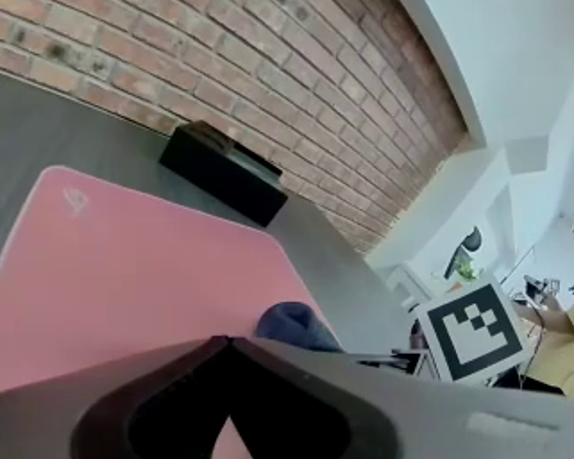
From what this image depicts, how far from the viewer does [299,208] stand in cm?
83.5

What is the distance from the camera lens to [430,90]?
3.095ft

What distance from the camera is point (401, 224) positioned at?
138.6 cm

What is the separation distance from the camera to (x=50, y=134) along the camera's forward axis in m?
0.295

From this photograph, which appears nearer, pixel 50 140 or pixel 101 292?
pixel 101 292

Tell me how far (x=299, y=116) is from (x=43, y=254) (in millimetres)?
725

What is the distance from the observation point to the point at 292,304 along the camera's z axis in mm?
283

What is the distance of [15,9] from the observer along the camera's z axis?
0.254 meters

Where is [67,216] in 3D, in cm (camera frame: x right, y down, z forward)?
(-22.4, -1.0, 21.9)

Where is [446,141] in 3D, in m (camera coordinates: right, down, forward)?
(0.768, -0.398, 1.205)

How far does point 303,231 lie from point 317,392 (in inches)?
23.89

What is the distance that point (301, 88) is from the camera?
2.294ft

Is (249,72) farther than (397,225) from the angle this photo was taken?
No

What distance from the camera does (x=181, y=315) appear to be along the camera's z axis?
23.9cm

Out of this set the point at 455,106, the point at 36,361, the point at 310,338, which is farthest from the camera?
the point at 455,106

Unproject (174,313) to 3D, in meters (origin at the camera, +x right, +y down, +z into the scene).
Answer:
(-0.103, 0.081, 0.234)

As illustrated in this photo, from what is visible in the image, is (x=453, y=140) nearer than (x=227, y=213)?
No

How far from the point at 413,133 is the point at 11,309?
1.247m

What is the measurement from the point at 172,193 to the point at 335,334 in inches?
13.14

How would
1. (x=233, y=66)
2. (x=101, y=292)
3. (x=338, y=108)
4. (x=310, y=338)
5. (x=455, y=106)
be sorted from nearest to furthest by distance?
1. (x=101, y=292)
2. (x=310, y=338)
3. (x=233, y=66)
4. (x=338, y=108)
5. (x=455, y=106)

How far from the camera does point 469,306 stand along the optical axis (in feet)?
0.580

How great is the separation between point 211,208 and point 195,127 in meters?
0.191

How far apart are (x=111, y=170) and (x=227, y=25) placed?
435 millimetres
